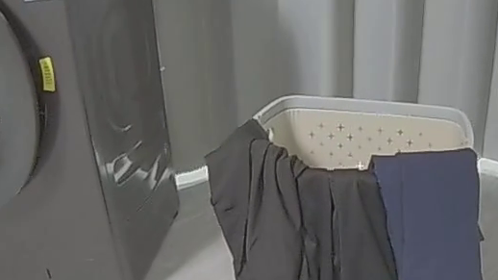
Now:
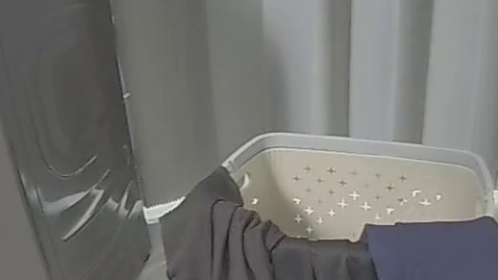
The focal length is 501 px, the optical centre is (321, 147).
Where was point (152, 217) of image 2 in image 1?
[181, 181]
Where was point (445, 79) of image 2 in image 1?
[437, 58]
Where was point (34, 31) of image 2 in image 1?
[100, 6]
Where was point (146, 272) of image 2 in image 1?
[176, 225]
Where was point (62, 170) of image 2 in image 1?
[117, 125]
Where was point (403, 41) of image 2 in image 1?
[400, 24]
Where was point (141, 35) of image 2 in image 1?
[172, 18]
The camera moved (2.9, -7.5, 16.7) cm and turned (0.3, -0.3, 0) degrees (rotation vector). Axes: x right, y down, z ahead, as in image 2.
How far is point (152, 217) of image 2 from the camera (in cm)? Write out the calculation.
Same point in image 1: (181, 181)
Lens distortion: too large to triangulate
Depth ≈ 124.8 cm
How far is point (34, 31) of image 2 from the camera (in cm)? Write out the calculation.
Same point in image 1: (100, 6)
Lens distortion: too large to triangulate
Depth ≈ 63.7 cm
